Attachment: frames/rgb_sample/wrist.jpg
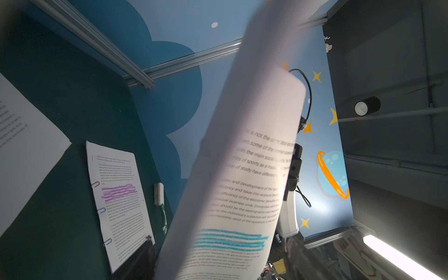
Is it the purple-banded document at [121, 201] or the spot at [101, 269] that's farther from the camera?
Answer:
The purple-banded document at [121, 201].
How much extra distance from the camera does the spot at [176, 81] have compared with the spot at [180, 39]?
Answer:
156 mm.
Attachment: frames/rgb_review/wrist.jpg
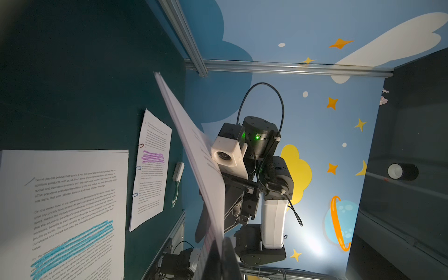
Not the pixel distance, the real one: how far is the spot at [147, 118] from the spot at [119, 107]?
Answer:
104 mm.
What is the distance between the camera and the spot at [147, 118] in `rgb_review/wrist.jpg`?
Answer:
430 mm.
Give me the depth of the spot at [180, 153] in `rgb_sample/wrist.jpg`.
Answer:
754 mm.
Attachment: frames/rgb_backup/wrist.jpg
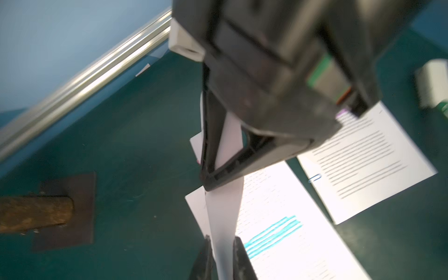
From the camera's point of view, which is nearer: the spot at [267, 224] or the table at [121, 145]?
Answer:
The spot at [267, 224].
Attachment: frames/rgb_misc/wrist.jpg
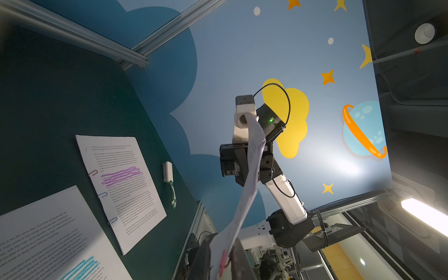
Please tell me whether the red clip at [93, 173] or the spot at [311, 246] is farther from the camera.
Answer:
The spot at [311, 246].
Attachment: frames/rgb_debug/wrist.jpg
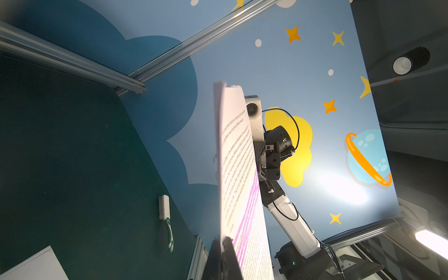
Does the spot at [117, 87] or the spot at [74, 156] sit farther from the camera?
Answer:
The spot at [117, 87].
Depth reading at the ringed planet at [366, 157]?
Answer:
678 mm.
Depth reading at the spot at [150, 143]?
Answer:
687 mm.
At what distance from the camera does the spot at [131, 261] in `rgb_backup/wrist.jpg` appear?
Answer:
312 mm.
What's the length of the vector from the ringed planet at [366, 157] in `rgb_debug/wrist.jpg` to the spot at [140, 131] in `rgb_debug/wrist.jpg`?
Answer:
986 mm.
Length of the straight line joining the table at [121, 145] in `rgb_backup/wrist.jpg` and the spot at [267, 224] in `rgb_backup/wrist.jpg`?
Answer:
365 mm.
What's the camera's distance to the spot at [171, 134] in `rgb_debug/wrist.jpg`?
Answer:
679 mm.
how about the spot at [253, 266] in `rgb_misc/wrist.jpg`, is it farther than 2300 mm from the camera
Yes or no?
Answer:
No.
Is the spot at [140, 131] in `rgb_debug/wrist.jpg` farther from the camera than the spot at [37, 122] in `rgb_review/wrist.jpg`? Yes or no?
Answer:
Yes.
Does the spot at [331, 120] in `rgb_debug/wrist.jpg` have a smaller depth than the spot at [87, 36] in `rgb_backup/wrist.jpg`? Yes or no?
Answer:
No.
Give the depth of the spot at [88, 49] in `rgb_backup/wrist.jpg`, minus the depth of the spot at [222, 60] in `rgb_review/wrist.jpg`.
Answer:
-401 mm.
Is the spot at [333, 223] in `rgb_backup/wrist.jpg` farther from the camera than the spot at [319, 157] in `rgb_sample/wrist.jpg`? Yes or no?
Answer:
No.
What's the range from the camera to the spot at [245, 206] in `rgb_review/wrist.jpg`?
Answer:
247 mm.
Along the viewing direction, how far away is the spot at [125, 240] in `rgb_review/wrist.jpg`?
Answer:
385 mm.
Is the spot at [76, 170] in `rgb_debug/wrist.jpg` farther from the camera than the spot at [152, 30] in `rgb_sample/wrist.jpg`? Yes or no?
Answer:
No.
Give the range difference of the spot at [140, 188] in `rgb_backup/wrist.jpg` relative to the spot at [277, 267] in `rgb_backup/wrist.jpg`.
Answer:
58 mm.
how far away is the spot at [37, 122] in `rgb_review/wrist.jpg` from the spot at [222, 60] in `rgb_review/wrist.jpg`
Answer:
680 mm.
